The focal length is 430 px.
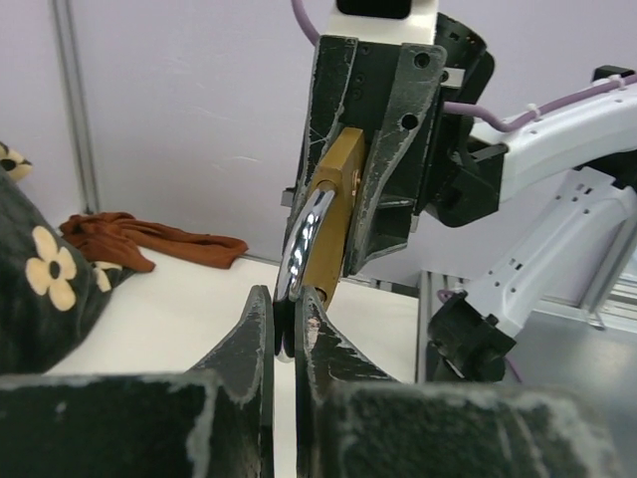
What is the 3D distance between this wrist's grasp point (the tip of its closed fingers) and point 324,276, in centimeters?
2.3

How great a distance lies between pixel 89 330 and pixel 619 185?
0.665 metres

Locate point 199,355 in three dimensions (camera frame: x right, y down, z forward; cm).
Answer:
(-16.5, 16.1, 58.5)

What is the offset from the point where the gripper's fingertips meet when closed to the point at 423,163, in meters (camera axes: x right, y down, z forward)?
(0.063, -0.057, 0.071)

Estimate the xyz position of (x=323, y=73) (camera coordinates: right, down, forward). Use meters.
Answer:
(0.002, -0.082, 0.214)

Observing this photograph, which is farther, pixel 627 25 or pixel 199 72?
pixel 199 72

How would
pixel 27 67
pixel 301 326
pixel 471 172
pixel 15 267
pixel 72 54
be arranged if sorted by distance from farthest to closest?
pixel 72 54 → pixel 27 67 → pixel 15 267 → pixel 471 172 → pixel 301 326

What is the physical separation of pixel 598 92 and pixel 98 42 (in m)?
0.787

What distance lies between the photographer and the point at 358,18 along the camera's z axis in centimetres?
23.1

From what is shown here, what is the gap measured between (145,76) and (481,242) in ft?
2.253

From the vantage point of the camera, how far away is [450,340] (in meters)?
0.501

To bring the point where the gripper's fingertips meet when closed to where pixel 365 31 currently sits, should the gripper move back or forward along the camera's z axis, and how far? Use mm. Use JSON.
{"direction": "forward", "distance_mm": 78}

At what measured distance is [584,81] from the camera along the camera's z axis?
0.647 meters

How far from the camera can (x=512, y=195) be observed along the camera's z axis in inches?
14.42

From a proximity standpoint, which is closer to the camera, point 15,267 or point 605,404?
point 15,267

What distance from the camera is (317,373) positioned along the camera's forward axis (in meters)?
0.076

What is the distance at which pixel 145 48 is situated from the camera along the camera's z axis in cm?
75.3

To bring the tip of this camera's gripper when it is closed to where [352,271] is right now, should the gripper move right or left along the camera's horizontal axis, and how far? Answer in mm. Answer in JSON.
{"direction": "right", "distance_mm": 24}

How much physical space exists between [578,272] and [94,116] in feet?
3.141

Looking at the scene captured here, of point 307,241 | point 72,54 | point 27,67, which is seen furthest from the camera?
point 72,54

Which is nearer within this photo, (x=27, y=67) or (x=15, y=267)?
(x=15, y=267)

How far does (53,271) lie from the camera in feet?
1.769

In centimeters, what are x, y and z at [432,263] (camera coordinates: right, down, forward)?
(21.6, 4.7, 83.6)

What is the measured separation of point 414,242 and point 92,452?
0.818m

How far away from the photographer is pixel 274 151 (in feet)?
2.606

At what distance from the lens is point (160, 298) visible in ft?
2.225

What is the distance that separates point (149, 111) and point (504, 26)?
2.034ft
